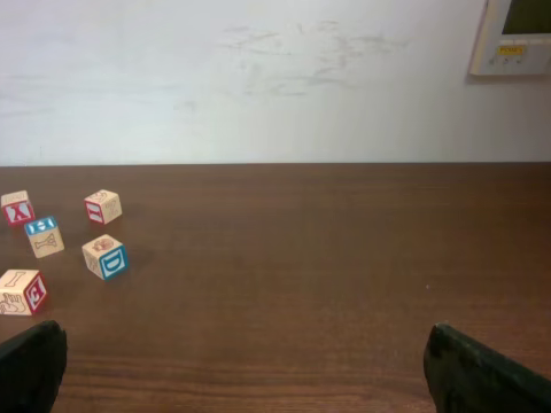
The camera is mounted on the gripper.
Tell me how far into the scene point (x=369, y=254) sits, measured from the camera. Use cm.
It's roughly 42.4 cm from the lens.
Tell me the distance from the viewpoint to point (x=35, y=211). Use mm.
I'd say 480 mm.
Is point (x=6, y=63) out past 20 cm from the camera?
Yes
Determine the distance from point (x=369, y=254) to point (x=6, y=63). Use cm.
Straight line: 59.2 cm.
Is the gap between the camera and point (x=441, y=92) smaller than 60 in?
Yes
